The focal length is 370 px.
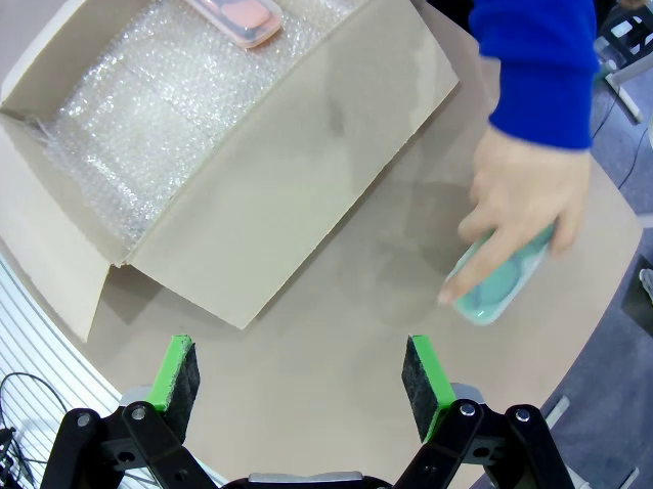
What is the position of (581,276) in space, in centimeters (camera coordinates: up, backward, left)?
(-3.9, -38.4, -31.9)

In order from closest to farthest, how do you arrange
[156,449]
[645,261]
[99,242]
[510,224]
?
[156,449], [510,224], [99,242], [645,261]

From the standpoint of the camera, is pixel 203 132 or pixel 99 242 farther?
pixel 203 132

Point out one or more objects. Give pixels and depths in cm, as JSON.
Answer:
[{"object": "tabletop", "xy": [337, 307], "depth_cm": 36.9}, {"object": "mint green case", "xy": [501, 280], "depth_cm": 28.1}]

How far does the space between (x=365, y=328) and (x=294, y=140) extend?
0.653ft

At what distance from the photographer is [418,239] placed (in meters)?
0.37

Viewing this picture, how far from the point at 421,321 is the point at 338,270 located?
0.337ft

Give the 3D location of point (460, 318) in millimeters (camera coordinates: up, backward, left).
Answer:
(-79, -374, -143)

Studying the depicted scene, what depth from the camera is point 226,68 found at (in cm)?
35.8

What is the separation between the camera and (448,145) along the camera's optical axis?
37.8 cm

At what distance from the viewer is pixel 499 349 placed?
1.235ft

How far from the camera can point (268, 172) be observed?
0.29m

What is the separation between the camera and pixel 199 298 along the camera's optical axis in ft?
1.00

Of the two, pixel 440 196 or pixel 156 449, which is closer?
pixel 156 449

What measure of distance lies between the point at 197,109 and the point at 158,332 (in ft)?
0.79

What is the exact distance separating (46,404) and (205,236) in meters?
0.35

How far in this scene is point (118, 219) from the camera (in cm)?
31.9

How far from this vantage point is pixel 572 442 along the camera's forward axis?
49.77 inches
